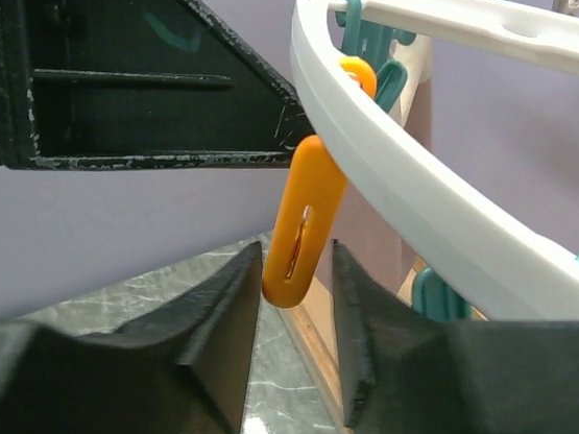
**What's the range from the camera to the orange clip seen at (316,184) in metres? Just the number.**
0.108

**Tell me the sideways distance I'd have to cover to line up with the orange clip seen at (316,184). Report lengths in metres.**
right 0.007

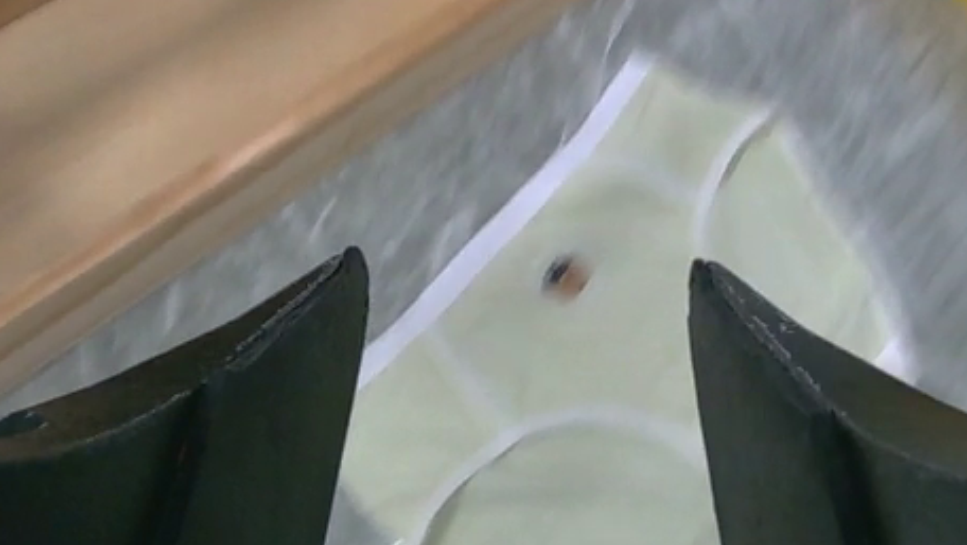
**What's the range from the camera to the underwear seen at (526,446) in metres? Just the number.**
0.404

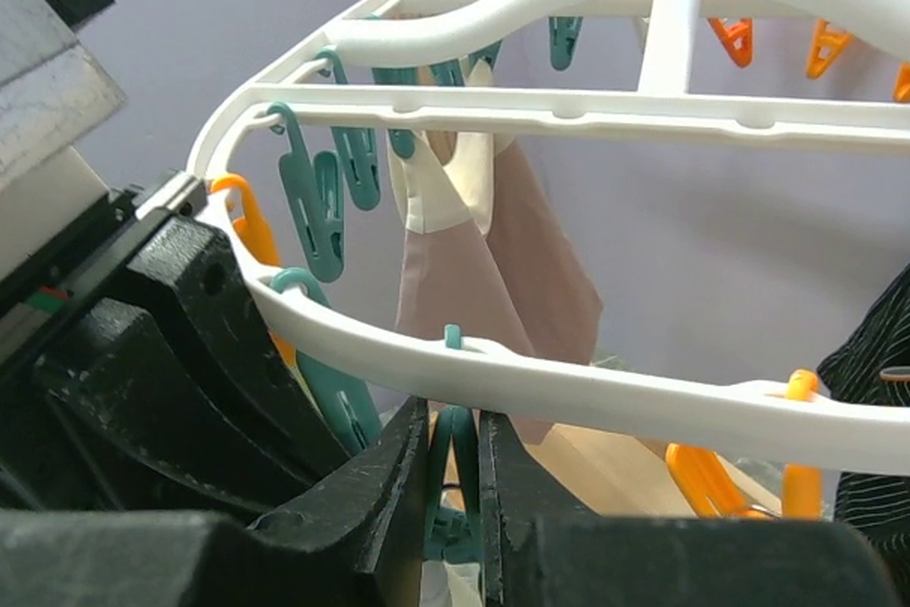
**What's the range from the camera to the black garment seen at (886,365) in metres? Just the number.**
0.328

